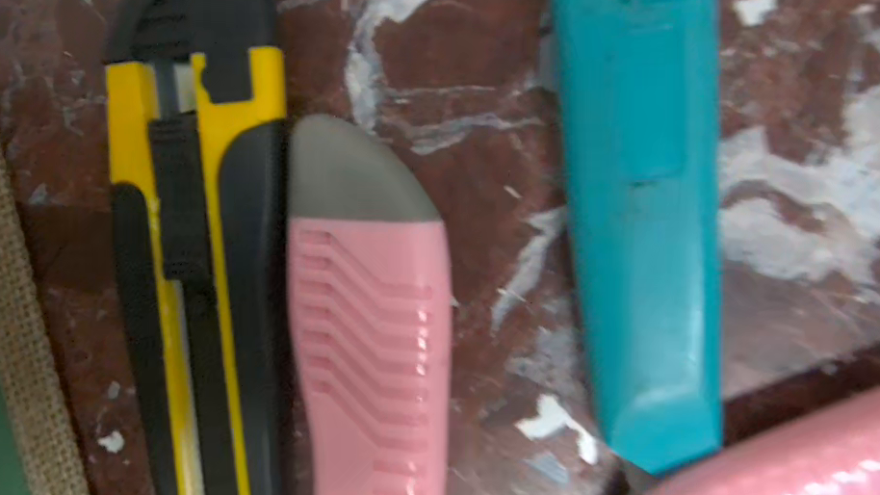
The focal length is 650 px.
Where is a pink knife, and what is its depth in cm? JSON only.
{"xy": [367, 233], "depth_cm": 13.1}
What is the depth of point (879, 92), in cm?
12.4
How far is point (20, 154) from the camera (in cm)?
16.2
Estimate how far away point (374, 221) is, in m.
0.13
